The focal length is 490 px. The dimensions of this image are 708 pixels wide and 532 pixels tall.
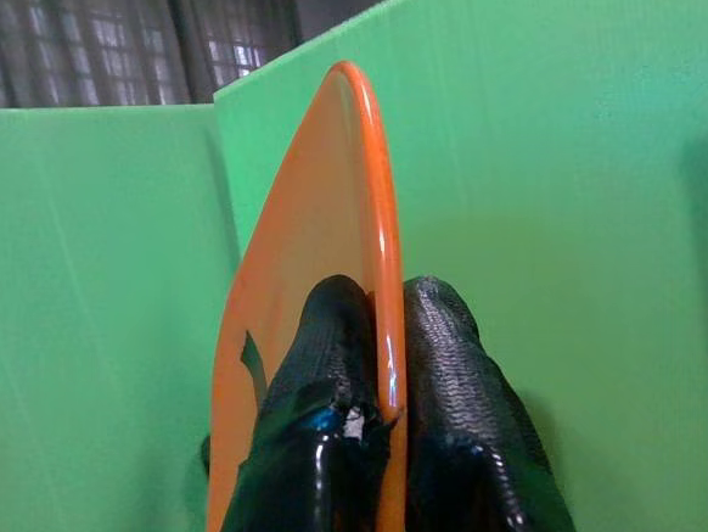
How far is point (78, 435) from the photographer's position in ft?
1.334

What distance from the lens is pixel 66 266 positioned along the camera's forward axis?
0.414m

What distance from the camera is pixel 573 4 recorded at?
26.8 cm

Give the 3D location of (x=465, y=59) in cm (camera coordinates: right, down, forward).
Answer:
(7.1, -13.2, 31.3)

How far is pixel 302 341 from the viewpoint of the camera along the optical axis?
2.83 inches

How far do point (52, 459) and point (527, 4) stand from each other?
47.3 cm

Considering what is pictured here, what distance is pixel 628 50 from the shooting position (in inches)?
10.20

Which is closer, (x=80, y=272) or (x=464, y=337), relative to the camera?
(x=464, y=337)

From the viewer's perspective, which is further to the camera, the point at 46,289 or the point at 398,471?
the point at 46,289

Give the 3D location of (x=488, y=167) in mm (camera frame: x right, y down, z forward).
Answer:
(88, -65, 323)

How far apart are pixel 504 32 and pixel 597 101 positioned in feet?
0.228

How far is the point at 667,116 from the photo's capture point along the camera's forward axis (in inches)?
10.11

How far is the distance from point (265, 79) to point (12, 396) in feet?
1.098

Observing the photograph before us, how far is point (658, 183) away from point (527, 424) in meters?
0.257

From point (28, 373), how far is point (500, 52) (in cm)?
42.0

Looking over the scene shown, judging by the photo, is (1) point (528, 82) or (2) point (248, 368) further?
(1) point (528, 82)

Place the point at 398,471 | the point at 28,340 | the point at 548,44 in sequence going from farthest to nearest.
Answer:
the point at 28,340, the point at 548,44, the point at 398,471

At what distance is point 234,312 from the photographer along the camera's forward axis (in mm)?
261

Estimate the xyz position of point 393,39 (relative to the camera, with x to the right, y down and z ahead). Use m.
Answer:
(0.027, -0.158, 0.340)

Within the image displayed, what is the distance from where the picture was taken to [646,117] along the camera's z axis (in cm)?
26.3

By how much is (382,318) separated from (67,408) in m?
0.425

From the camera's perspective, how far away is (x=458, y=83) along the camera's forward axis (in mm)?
320

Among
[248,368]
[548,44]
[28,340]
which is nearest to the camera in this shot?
[248,368]
